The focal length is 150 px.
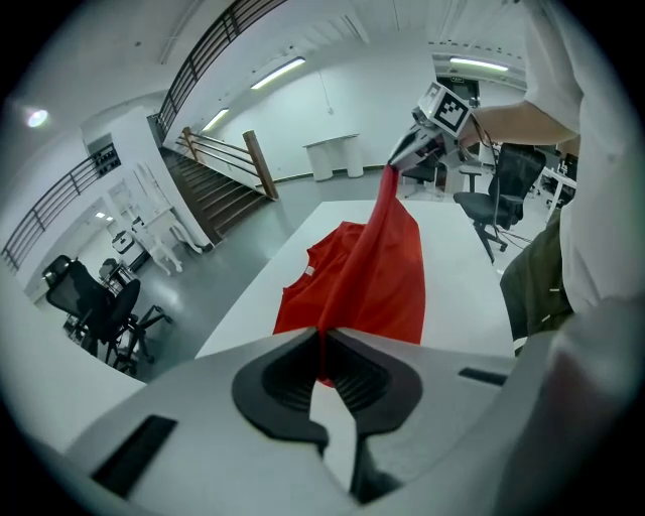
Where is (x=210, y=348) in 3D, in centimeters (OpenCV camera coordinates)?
(-25.2, 21.3, 27.0)

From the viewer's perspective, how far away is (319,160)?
8.812 ft

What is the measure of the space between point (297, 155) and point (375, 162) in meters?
1.80

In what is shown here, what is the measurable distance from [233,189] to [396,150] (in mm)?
3050

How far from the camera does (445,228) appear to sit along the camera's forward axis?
1.239 ft

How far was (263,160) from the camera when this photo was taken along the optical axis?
2.31 meters

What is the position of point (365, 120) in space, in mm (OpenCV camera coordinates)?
(829, -2497, 2199)

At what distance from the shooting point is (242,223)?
2218mm

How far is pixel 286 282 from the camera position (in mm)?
378

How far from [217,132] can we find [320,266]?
5.79m

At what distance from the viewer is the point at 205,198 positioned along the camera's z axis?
2245mm

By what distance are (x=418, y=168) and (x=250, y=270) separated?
8.743 feet

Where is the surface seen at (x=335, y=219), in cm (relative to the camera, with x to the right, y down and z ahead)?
(5.5, -13.7, 56.5)

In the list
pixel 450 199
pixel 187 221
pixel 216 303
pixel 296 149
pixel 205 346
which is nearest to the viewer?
pixel 205 346

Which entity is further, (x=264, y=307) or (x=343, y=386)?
(x=264, y=307)

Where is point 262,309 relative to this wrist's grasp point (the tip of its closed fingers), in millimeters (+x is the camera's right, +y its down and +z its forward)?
(-143, 74, 220)

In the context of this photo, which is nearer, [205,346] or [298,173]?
[205,346]

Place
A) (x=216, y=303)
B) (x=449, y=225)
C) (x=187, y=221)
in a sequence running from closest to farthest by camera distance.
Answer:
1. (x=449, y=225)
2. (x=216, y=303)
3. (x=187, y=221)

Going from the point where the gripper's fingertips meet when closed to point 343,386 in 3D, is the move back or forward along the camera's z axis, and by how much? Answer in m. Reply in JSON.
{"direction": "back", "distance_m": 0.028}

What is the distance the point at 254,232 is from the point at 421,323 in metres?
1.98

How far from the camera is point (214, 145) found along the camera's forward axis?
8.643ft

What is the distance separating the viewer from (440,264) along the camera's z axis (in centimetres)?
30.0

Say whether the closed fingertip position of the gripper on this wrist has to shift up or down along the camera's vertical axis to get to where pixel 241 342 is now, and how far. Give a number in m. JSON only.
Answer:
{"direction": "down", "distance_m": 0.131}

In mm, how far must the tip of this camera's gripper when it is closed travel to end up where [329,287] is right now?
188

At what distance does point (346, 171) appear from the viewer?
9.922ft

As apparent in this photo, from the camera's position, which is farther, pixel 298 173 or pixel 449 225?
pixel 298 173

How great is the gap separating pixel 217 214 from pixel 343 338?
8.890 ft
